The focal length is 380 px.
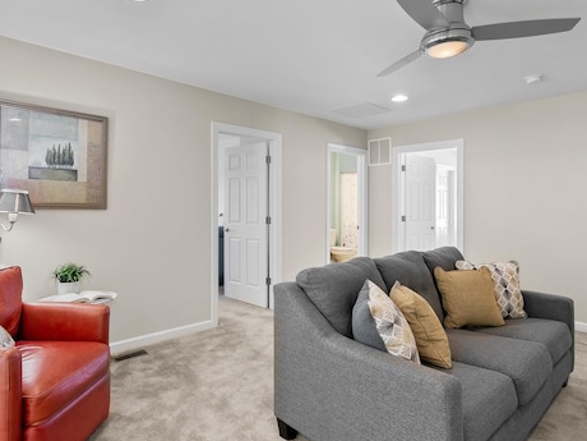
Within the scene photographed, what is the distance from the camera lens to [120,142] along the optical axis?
3166mm

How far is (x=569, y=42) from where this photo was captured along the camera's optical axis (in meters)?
2.86

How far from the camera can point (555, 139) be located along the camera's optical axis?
13.7 ft

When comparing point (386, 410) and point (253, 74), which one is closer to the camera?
point (386, 410)

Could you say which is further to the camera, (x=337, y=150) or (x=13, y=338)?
(x=337, y=150)

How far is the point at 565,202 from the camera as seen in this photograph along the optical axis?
413cm

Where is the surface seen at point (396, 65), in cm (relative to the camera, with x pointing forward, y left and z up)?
(249, -64, 98)

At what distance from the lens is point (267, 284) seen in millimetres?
4686

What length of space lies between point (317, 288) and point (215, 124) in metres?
2.50

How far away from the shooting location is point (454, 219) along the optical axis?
4970 millimetres

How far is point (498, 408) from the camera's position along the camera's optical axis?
5.45 ft

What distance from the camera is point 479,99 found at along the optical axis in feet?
13.9

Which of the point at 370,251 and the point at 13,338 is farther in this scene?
the point at 370,251

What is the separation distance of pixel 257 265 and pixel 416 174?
263 centimetres

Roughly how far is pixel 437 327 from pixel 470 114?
364 cm

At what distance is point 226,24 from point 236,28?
8cm

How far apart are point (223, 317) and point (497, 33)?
349cm

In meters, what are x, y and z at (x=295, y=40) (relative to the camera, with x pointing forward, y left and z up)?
(2.71, -0.01, 1.26)

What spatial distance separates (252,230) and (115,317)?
2042 millimetres

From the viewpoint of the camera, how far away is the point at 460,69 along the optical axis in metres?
3.33

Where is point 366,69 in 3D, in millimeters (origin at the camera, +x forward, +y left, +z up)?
(3295, -611, 1271)

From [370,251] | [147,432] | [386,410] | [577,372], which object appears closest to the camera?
[386,410]

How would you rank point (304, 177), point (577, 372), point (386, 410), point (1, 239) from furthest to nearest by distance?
1. point (304, 177)
2. point (577, 372)
3. point (1, 239)
4. point (386, 410)
